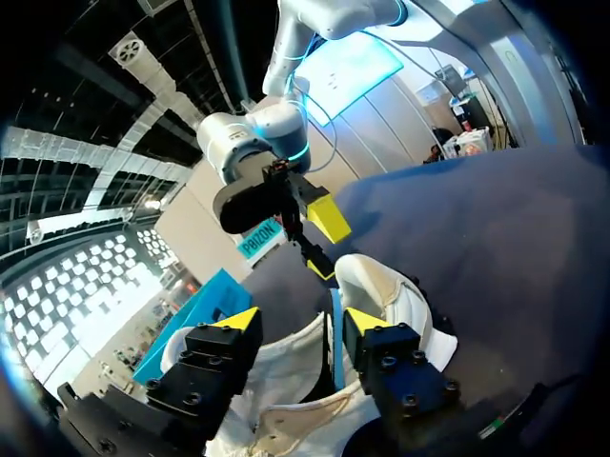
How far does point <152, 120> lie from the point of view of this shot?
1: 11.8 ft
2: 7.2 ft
1
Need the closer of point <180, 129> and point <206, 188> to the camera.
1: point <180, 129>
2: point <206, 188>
2
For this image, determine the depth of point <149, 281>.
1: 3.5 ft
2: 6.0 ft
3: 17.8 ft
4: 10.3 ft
3
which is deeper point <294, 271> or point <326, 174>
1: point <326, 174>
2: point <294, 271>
1
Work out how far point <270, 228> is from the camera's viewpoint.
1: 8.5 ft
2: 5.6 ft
2
